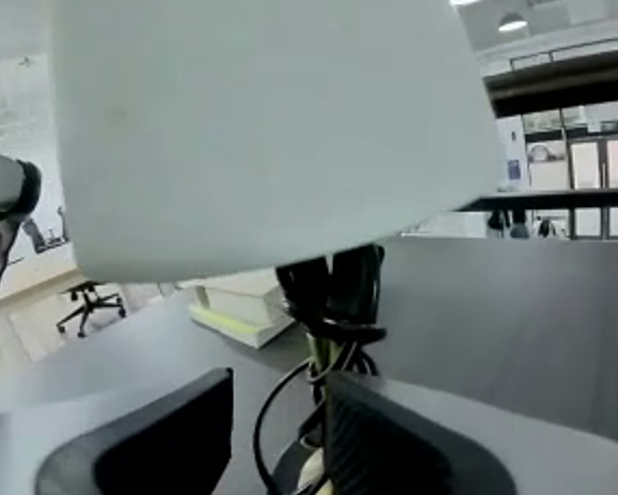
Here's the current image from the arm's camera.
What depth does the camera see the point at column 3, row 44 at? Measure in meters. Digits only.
1.427
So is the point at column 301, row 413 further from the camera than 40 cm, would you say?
No.
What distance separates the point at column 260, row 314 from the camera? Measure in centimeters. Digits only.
41.2
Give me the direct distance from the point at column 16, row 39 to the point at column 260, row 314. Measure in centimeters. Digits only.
266.1
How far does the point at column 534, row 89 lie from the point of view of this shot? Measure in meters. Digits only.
0.467
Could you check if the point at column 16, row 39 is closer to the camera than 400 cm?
Yes.
